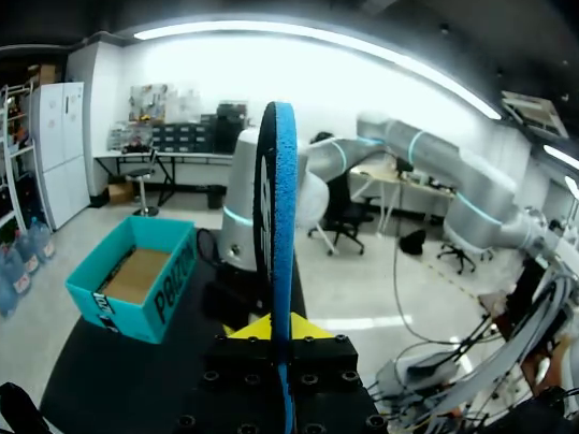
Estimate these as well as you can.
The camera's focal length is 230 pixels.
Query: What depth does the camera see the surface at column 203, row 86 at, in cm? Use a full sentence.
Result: In camera coordinates, the surface at column 203, row 86 has a depth of 262.2 cm.
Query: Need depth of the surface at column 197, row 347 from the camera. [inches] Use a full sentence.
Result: The range from the camera to the surface at column 197, row 347 is 18.7 in.
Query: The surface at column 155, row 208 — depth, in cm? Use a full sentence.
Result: Along the camera's viewing axis, the surface at column 155, row 208 is 260.9 cm out.
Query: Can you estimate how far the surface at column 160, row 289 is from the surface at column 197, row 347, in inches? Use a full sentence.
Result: The direct distance between the surface at column 197, row 347 and the surface at column 160, row 289 works out to 6.9 in.
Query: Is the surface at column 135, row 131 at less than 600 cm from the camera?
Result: Yes.
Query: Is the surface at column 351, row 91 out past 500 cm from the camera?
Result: No.
